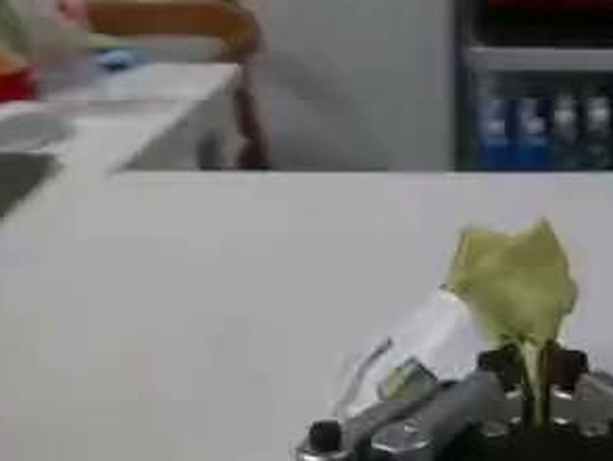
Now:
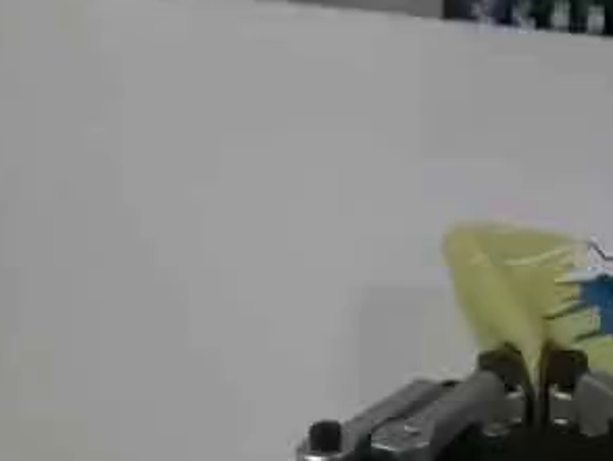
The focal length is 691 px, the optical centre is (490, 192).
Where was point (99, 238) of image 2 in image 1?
[182, 458]
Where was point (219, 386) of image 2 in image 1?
out of view
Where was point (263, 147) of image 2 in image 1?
[309, 340]
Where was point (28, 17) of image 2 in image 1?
[92, 220]
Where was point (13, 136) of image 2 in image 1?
[97, 356]
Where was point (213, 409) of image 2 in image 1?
out of view
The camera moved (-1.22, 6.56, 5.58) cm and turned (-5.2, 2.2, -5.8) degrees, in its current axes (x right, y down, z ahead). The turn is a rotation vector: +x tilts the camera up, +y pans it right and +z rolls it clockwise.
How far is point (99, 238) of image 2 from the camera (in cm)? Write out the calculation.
Match in image 1: (182, 458)
Lens distortion: small
With the camera's turn undone = (182, 458) rotated by (5.2, -2.2, 5.8) degrees = (137, 359)
Shift in y = 359 - 238 = 121 px
Pixels from centre = 359 - 192 = 167 px
Depth = (focal length * move down - pixels from centre * move ahead) / shift = (691 * 6.56 - 167 * 5.58) / 121 = (4532.96 - 931.86) / 121 = 3601.1 / 121 = 29.8 cm
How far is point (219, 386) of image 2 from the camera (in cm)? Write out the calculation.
Match in image 1: out of view, so can't triangulate
Depth ≈ 23.2 cm
